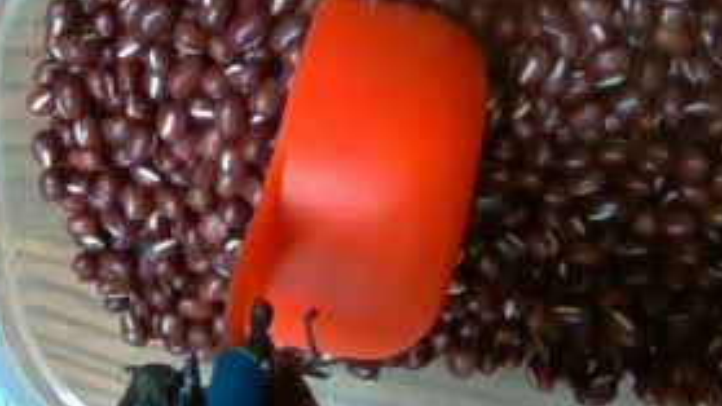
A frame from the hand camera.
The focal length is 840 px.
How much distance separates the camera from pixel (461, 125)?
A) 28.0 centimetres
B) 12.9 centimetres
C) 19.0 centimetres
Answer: B
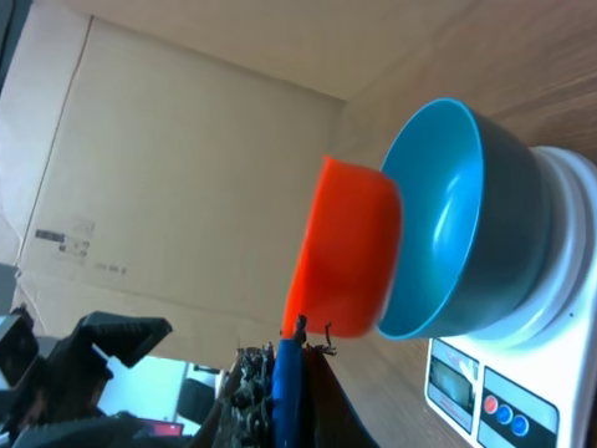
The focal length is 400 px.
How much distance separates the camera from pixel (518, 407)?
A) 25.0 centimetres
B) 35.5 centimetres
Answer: A
